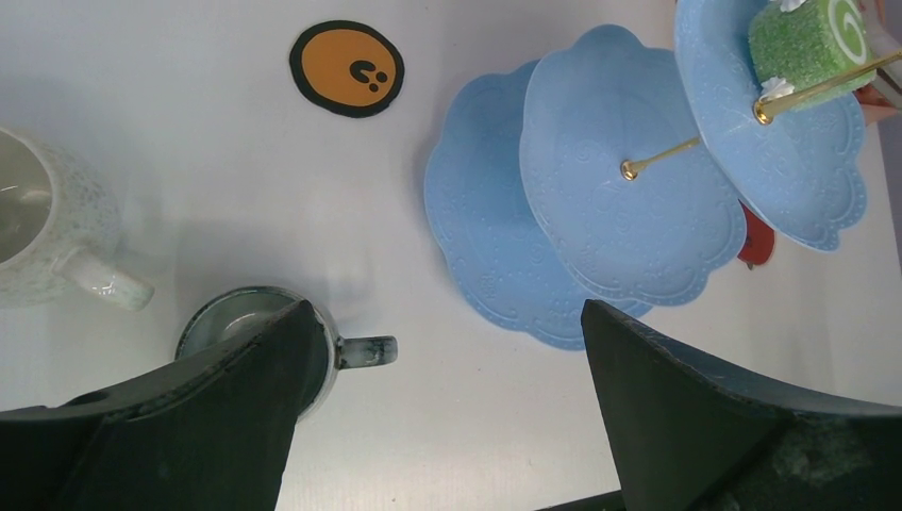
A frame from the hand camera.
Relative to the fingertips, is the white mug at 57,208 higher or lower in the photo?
higher
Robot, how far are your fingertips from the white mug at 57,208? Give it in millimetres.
204
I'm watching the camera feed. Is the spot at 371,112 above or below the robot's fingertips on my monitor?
above
